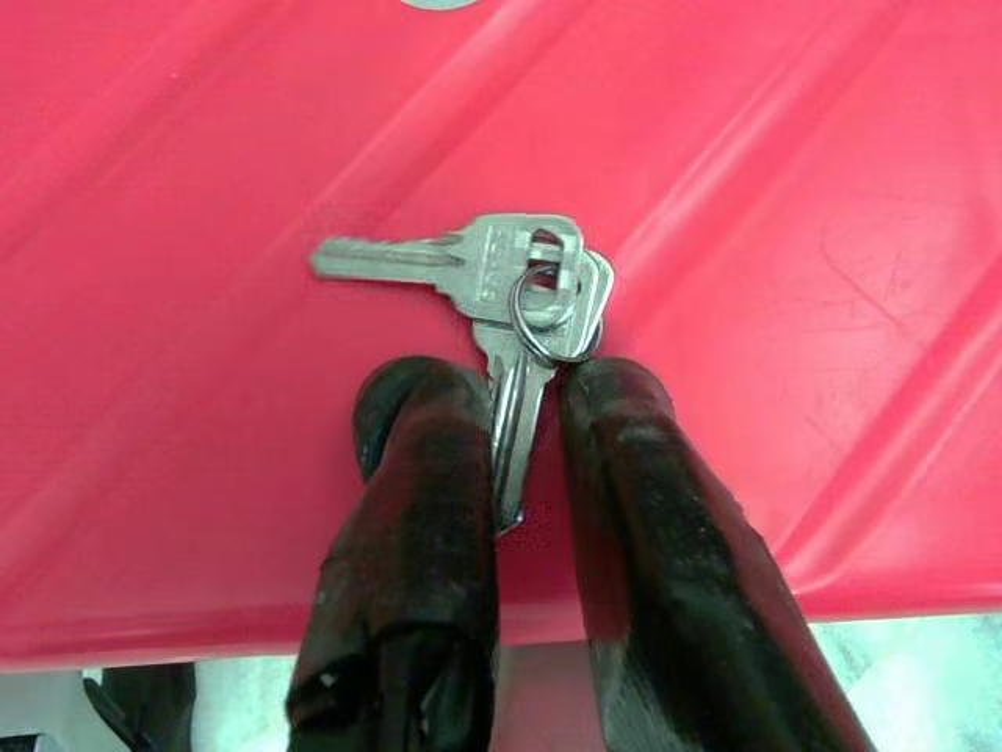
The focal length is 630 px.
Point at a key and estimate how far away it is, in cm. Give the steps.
Position in the image: (475, 262)
Opposite edges: (315, 271), (580, 271)
Size in the image = 580 − 315 = 265 px
Physical size ≈ 4.6 cm
Distance from the camera = focal length × physical size ÷ size in the image = 630 × 4.6 ÷ 265 = 10.9 cm
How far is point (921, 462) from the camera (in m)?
0.11
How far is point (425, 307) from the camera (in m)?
0.11
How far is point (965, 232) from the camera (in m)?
0.11
